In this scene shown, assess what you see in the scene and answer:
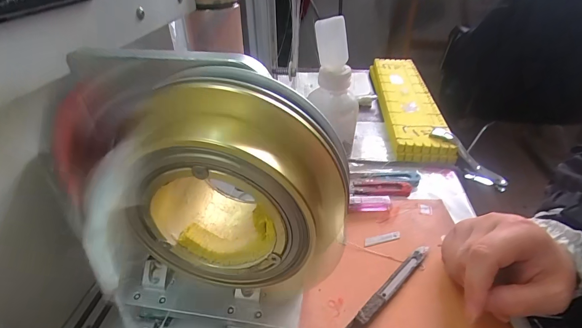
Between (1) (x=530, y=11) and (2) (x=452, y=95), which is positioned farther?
(2) (x=452, y=95)

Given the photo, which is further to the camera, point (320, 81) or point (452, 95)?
point (452, 95)

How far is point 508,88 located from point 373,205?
112.9 cm

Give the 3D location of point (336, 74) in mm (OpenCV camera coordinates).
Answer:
(53, -104, 369)

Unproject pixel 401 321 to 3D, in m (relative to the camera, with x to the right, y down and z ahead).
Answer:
(0.090, 0.128, 0.256)

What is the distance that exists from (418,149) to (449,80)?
3.318ft

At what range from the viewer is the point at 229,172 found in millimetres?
126

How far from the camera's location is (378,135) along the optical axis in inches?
19.46

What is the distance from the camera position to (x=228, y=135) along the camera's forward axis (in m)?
0.139

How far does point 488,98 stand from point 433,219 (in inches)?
41.78

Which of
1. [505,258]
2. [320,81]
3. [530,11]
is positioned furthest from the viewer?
[530,11]

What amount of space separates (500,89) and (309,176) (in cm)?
130.4

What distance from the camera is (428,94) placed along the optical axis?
557mm

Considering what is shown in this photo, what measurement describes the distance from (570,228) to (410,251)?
0.439 ft

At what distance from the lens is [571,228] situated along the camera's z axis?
275 millimetres

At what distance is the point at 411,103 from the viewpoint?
0.531m

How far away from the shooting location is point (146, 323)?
231mm

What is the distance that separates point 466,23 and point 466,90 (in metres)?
0.476

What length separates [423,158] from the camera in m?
0.434

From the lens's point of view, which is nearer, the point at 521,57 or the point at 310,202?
the point at 310,202

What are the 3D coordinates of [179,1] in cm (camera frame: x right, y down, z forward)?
(-10.3, -15.0, 29.2)

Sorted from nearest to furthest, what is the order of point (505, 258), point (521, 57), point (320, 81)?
point (505, 258) → point (320, 81) → point (521, 57)

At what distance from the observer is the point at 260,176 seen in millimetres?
126
